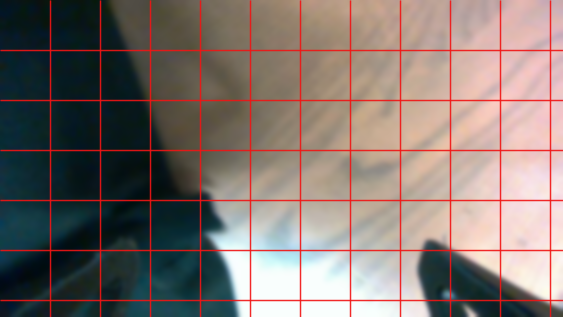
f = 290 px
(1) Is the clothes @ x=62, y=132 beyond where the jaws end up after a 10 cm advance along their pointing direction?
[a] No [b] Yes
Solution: a
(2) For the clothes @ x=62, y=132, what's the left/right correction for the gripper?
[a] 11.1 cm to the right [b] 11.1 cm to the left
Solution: b
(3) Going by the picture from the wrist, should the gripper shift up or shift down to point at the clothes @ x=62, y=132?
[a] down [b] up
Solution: b
